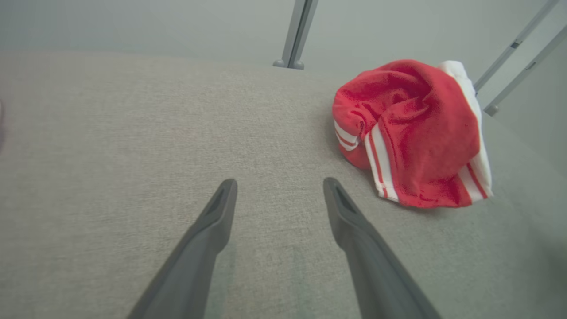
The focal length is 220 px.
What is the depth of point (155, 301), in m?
0.054
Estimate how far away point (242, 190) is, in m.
0.176
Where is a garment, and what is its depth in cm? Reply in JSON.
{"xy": [416, 133], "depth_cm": 18.6}
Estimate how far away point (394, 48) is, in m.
0.781
